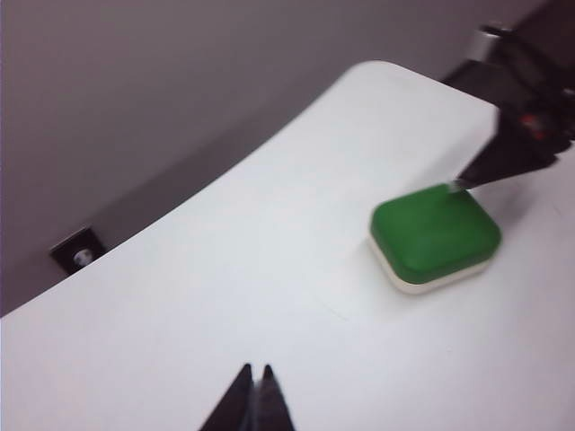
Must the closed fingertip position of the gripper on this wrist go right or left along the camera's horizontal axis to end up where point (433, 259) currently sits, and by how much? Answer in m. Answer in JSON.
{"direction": "right", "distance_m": 0.128}

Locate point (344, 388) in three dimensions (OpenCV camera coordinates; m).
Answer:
(0.041, 0.143, 0.341)

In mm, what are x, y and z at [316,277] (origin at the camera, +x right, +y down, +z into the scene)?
(22, 62, 411)

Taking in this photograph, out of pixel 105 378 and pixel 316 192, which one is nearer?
pixel 105 378

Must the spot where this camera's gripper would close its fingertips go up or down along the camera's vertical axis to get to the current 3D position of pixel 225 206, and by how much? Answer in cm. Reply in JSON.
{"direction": "up", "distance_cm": 4.9}

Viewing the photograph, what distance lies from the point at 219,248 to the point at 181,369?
0.427ft

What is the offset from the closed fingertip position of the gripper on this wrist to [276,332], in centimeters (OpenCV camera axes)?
(-0.8, 6.9, 28.2)

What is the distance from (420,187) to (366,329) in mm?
192

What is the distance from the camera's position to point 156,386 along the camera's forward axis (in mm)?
354

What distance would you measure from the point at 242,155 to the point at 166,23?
14.59 inches

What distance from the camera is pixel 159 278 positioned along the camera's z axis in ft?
1.387

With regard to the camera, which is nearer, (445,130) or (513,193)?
(513,193)

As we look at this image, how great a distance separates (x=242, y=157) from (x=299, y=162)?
522mm

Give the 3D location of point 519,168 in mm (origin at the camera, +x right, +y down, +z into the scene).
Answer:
(176, -38, 322)

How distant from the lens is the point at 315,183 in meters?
0.494

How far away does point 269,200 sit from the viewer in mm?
482

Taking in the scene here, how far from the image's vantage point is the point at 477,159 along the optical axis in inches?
13.78

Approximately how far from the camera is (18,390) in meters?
0.360

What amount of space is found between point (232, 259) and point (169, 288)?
6.9 cm

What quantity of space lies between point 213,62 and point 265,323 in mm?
602

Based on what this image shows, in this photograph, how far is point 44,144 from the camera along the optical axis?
2.205 ft

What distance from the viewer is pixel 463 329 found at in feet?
1.204

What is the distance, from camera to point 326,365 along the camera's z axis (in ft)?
1.162

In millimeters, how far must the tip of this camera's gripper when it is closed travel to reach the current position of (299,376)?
274

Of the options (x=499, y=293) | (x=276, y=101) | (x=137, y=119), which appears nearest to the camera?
(x=499, y=293)

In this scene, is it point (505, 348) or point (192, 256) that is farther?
point (192, 256)

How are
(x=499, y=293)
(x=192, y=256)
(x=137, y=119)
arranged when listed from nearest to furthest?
(x=499, y=293)
(x=192, y=256)
(x=137, y=119)
